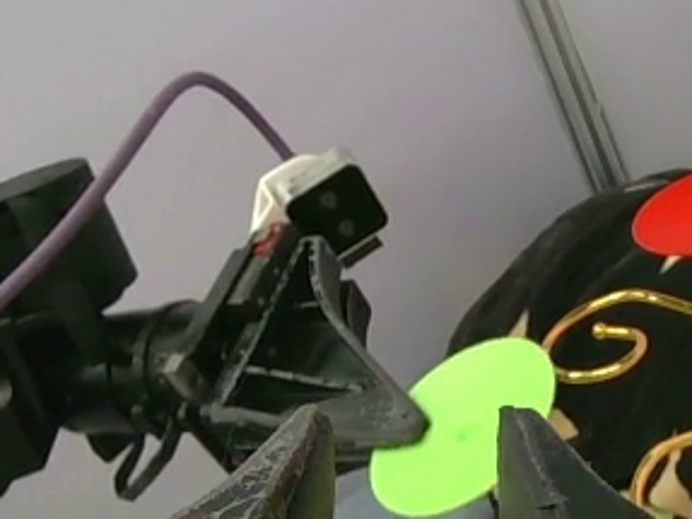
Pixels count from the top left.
Prompt: Measure how much further back point column 618, row 6 is relative to point column 647, row 242. Give it in m. Round it. Answer in JSON.
Response: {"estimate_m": 0.50}

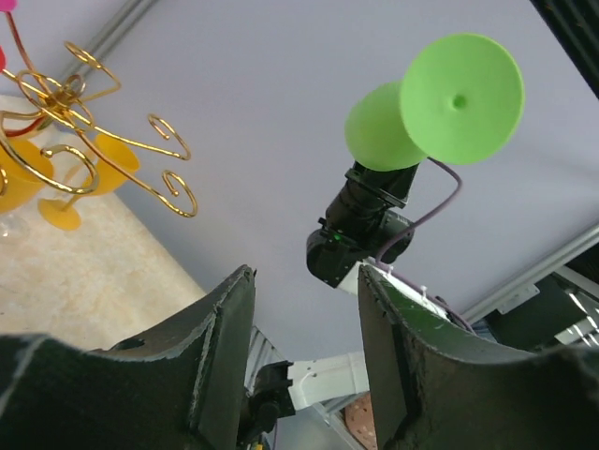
Prompt: Measure how much further back point column 513, row 215 is relative to point column 173, row 346. Give it in m. Round it. Answer in JSON.
Response: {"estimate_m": 0.75}

